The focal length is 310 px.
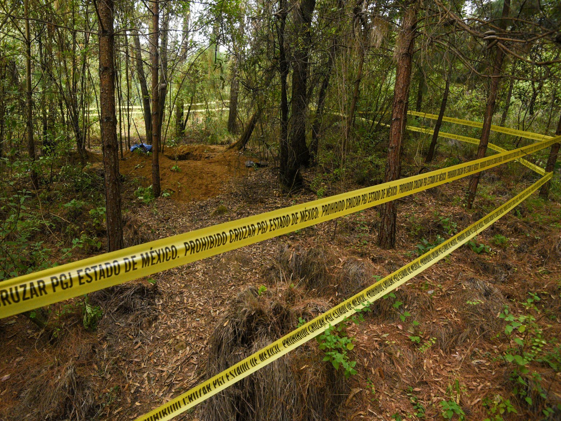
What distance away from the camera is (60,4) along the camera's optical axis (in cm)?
626

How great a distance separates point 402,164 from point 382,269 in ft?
18.0

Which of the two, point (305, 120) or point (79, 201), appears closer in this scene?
point (79, 201)

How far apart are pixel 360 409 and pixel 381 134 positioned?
8662 mm

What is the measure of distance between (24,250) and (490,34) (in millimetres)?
6250

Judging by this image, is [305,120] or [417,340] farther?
[305,120]

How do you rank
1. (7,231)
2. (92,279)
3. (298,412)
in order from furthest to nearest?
(7,231) > (298,412) > (92,279)

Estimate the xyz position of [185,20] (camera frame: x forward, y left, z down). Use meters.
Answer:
(9.72, 3.02, -6.04)

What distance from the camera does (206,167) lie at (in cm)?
961

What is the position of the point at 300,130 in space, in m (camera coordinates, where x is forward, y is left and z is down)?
(7.80, -0.52, -2.03)

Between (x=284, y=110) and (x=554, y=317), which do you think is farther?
(x=284, y=110)

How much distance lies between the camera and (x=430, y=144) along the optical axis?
9.57 metres

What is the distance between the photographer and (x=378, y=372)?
3.29 metres

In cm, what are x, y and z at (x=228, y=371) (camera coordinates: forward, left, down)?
(262, 45, 138)

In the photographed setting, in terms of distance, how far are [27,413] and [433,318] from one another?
446 centimetres

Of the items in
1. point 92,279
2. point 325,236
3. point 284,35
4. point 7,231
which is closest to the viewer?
point 92,279

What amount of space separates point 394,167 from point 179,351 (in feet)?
13.1

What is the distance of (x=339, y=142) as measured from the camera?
6612mm

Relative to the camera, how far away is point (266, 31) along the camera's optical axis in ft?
23.4

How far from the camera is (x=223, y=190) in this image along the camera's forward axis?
27.9 ft

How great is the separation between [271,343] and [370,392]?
1159mm

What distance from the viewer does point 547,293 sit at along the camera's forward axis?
409 cm

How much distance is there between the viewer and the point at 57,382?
302cm
